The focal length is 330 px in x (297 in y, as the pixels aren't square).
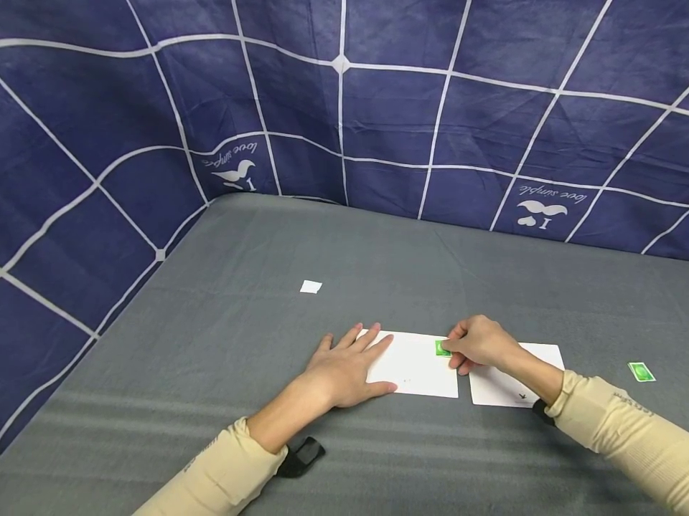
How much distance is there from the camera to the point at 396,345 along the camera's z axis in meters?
0.457

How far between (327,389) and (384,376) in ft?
0.384

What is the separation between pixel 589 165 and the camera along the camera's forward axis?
1.593 ft

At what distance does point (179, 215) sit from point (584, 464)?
70.8cm

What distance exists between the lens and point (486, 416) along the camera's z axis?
15.45 inches

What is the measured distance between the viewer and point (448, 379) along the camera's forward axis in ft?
1.390

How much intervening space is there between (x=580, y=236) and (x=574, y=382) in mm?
438

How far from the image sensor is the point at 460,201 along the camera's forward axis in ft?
2.001

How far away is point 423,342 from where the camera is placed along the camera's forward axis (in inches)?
18.22

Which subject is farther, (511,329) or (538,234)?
(538,234)

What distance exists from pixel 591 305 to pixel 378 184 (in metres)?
0.433

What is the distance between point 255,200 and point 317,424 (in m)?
0.467

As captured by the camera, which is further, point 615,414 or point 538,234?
point 538,234

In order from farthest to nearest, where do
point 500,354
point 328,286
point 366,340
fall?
point 328,286 > point 366,340 > point 500,354

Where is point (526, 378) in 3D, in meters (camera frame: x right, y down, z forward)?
(0.187, 0.139, 0.316)

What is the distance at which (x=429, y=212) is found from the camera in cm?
63.7

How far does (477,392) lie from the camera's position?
41.1 cm

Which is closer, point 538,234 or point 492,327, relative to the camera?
point 492,327

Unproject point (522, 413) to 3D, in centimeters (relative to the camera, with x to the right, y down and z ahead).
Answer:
(22.7, 22.2, 39.3)

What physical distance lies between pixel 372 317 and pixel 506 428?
0.766ft

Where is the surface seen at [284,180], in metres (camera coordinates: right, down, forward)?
(-0.121, -0.178, 0.705)

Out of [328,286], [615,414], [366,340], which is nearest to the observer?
[615,414]

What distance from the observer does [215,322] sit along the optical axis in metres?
0.494
